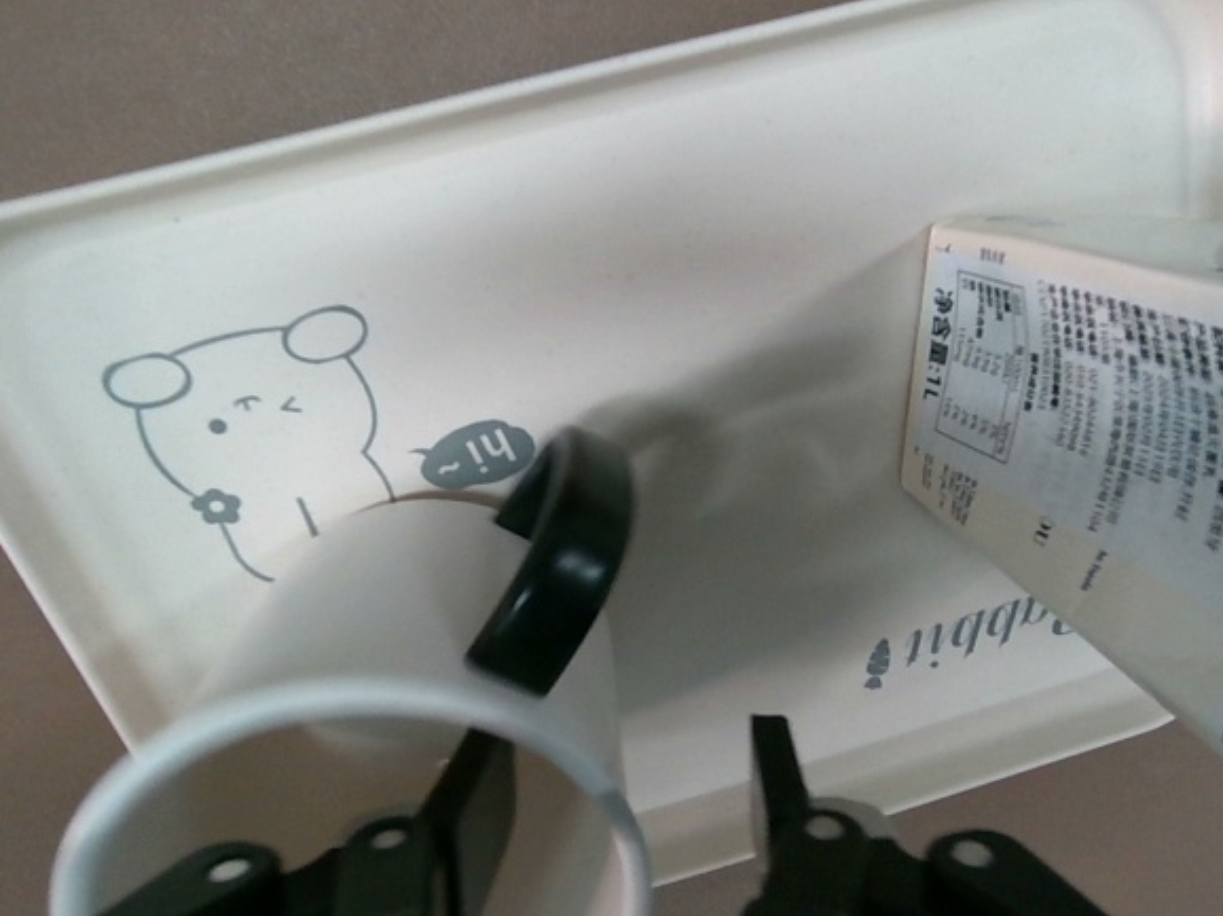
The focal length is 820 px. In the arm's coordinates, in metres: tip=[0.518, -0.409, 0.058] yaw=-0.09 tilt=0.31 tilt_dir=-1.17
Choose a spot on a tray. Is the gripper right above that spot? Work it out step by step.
Tray: at (656, 250)
Going straight down, the gripper lands at: (632, 761)
Offset right in the picture ≈ 0.016 m
Offset up in the picture ≈ 0.092 m
Picture right, in the arm's axes = (cos(yaw), sin(yaw)) = (cos(-0.09), sin(-0.09)) = (0.996, -0.090)
Picture up, in the arm's axes = (-sin(yaw), cos(yaw)) = (0.090, 0.996)
Move = offset right · picture right + offset up · picture up = 0.016 · (0.996, -0.090) + 0.092 · (0.090, 0.996) = (0.024, 0.090) m
Target = tip + move = (0.518, -0.409) + (0.024, 0.090) = (0.542, -0.319) m
Length of the move = √(0.024² + 0.090²) = 0.093 m
Lined up (within 0.02 m)? 0.093 ≥ 0.02, so no
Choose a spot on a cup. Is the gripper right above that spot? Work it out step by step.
Cup: at (318, 654)
Going straight down, the gripper lands at: (632, 761)
Offset right in the picture ≈ -0.046 m
Offset up in the picture ≈ 0.046 m
Picture right, in the arm's axes = (cos(yaw), sin(yaw)) = (cos(-0.09), sin(-0.09)) = (0.996, -0.090)
Picture up, in the arm's axes = (-sin(yaw), cos(yaw)) = (0.090, 0.996)
Move = offset right · picture right + offset up · picture up = -0.046 · (0.996, -0.090) + 0.046 · (0.090, 0.996) = (-0.042, 0.050) m
Target = tip + move = (0.518, -0.409) + (-0.042, 0.050) = (0.476, -0.359) m
Length of the move = √((-0.042)² + 0.050²) = 0.065 m
Lined up (within 0.02 m)? 0.065 ≥ 0.02, so no
